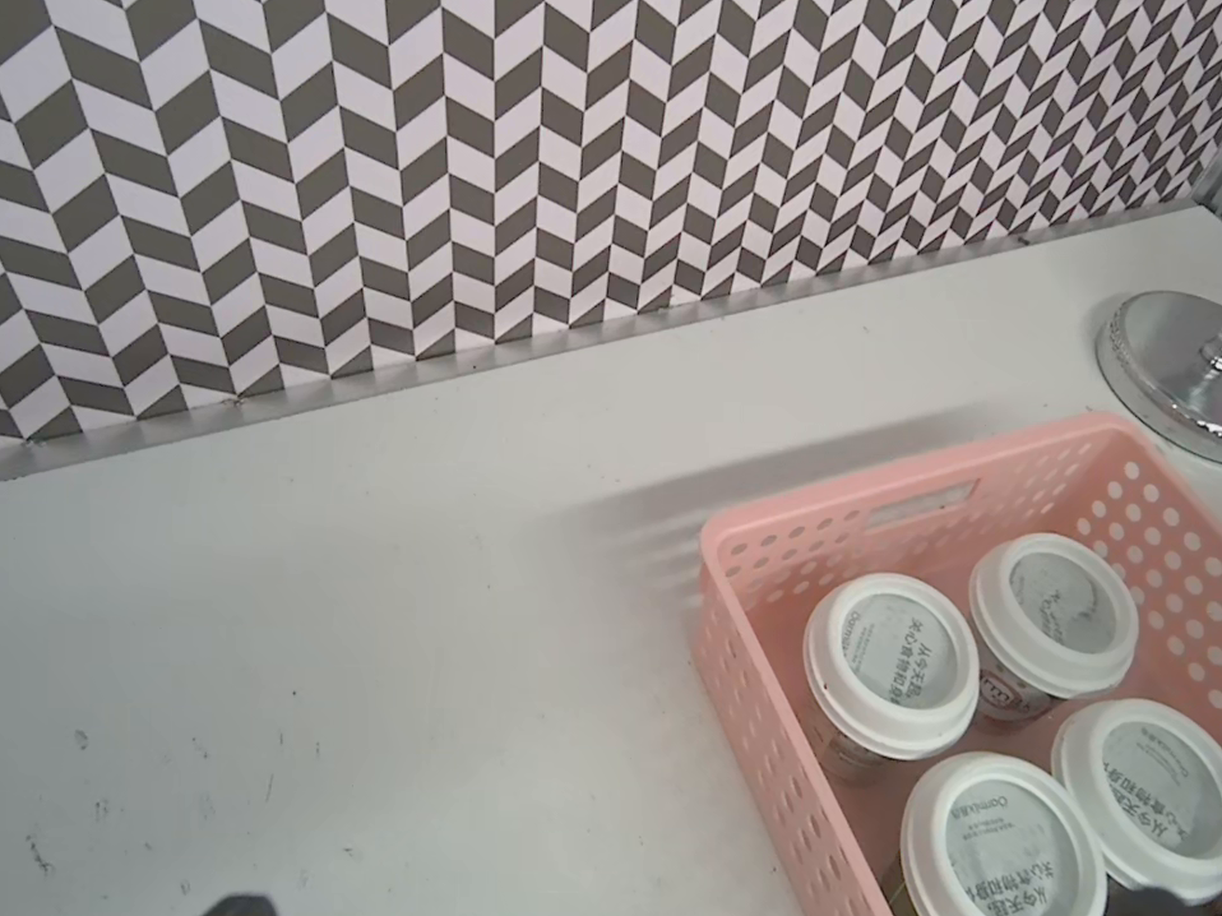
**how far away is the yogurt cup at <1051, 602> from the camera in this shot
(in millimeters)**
382 mm

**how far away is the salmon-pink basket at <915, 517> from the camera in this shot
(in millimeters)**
437 mm

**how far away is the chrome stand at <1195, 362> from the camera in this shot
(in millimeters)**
604 mm

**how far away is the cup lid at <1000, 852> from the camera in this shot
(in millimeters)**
310 mm

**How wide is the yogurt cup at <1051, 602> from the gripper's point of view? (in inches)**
2.8 in

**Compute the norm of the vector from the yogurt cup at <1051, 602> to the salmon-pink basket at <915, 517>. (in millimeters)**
76 mm

